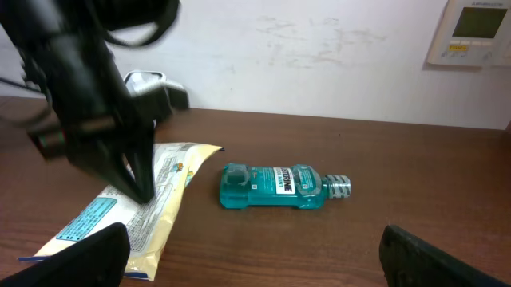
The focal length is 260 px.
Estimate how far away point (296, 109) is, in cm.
62.3
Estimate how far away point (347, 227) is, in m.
0.322
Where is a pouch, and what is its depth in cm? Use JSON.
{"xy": [144, 219], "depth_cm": 27.0}
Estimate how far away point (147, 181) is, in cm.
24.6
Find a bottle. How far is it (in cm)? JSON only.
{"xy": [280, 186], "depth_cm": 33.4}
